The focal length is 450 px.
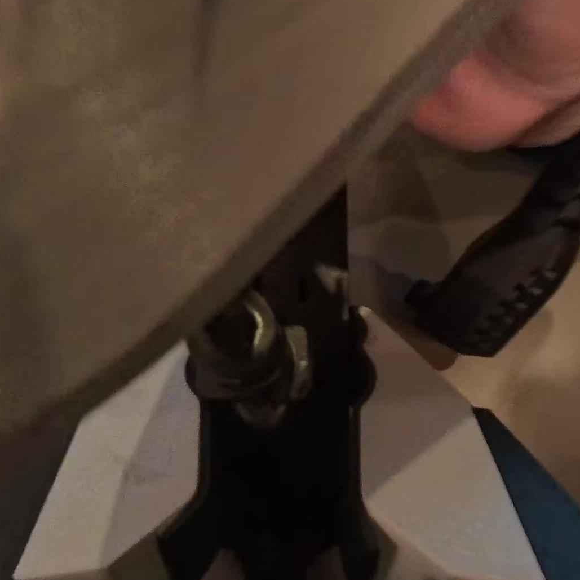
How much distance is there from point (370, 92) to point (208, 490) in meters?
0.063

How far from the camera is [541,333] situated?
0.176m

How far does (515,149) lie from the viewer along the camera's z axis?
0.212 meters

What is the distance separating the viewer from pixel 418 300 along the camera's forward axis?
159 mm

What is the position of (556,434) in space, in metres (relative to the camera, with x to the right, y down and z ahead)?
(0.097, 0.054, 0.160)

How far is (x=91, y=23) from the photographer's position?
29 millimetres

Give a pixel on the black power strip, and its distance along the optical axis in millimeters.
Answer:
(322,248), 106 millimeters

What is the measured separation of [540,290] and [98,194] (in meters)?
0.112

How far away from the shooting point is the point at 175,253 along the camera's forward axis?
3.2cm

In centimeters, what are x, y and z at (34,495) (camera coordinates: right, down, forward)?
(-4.2, 3.4, 6.9)

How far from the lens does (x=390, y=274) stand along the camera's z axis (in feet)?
0.569

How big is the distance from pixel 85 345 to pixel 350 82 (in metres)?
0.026

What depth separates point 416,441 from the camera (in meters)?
0.082

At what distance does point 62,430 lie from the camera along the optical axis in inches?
1.36
